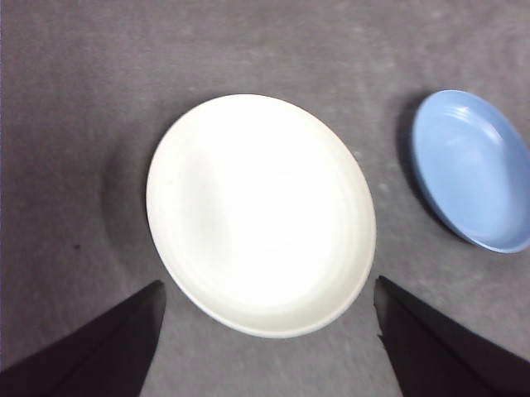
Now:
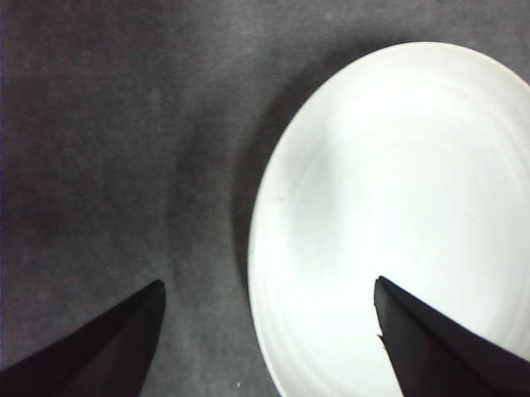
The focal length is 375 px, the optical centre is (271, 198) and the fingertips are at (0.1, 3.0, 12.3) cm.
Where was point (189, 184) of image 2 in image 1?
[113, 176]
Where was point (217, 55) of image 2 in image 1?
[126, 110]
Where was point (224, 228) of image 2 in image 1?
[137, 201]
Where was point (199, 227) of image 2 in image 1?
[121, 200]
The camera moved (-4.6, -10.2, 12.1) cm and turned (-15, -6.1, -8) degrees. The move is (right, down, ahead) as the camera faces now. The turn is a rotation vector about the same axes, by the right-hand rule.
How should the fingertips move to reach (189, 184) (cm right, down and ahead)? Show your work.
In image 1: (113, 176)
Lens distortion: small
Corrected for the turn = (113, 176) rotated by (15, 6.1, 8) degrees = (162, 57)
Disparity in y = 57 - 184 = -127 px
Pixels from centre = 57 - 198 = -141 px
Depth = (focal length * move down - pixels from centre * move ahead) / disparity = (375 * (-10.2) - (-141) * 12.1) / (-127) = (-3825 - (-1706.1)) / (-127) = -2118.9 / (-127) = 16.7 cm
Right of the camera = (x - centre x) * depth / focal length = (189 - 271) * 16.7 / 375 = -3.7 cm
Down from the camera = (y - centre y) * depth / focal length = (184 - 198) * 16.7 / 375 = -0.6 cm
Offset = (right, down, depth) - fingertips = (-3.7, -0.6, 16.7) - (0.1, 3.0, 12.3) = (-3.8, -3.6, 4.4) cm
Between the fingers? no
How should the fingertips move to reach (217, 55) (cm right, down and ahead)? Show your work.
In image 1: (126, 110)
Lens distortion: small
Corrected for the turn = (126, 110) rotated by (15, 6.1, 8) degrees = (179, -17)
Disparity in y = -17 - 55 = -72 px
Pixels from centre = -17 - 198 = -215 px
Depth = (focal length * move down - pixels from centre * move ahead) / disparity = (375 * (-10.2) - (-215) * 12.1) / (-72) = (-3825 - (-2601.5)) / (-72) = -1223.5 / (-72) = 17.0 cm
Right of the camera = (x - centre x) * depth / focal length = (217 - 271) * 17.0 / 375 = -2.4 cm
Down from the camera = (y - centre y) * depth / focal length = (55 - 198) * 17.0 / 375 = -6.5 cm
Offset = (right, down, depth) - fingertips = (-2.4, -6.5, 17.0) - (0.1, 3.0, 12.3) = (-2.5, -9.5, 4.7) cm
Between the fingers? no
